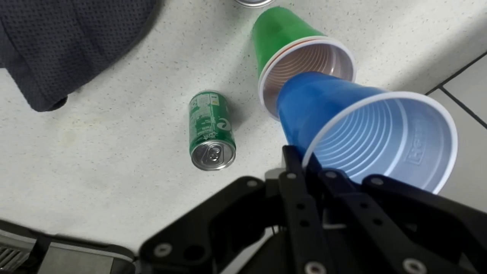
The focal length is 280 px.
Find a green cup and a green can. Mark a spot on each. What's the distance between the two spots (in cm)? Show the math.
Green cup: at (279, 32), depth ≈ 25.9 cm
Green can: at (209, 117), depth ≈ 35.2 cm
Difference across the image ≈ 10.6 cm
Depth difference = 35.2 − 25.9 = 9.3 cm
Straight-line distance = √(difference across the image² + depth difference²) = √(10.6² + 9.3²) = 14.1 cm
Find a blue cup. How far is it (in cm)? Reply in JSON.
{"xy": [323, 94], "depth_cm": 16.6}
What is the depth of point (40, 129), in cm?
40.1
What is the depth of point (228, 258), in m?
0.109
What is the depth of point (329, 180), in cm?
12.5
